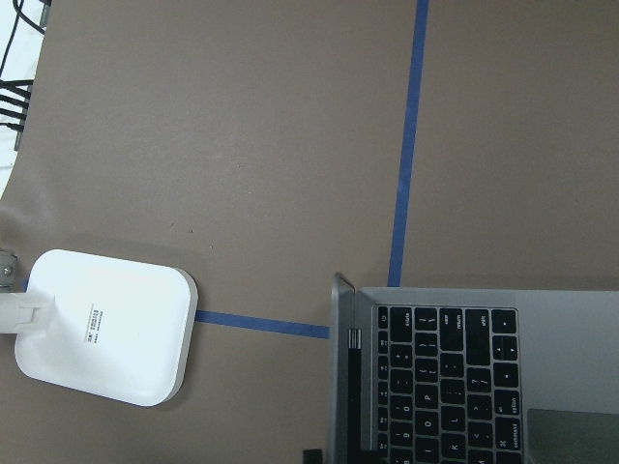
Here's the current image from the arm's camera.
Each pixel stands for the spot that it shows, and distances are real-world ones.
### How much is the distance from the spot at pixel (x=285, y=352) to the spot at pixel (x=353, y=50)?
27.1 centimeters

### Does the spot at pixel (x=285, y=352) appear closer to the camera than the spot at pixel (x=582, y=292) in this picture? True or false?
False

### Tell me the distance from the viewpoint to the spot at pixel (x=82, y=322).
40.6 centimeters

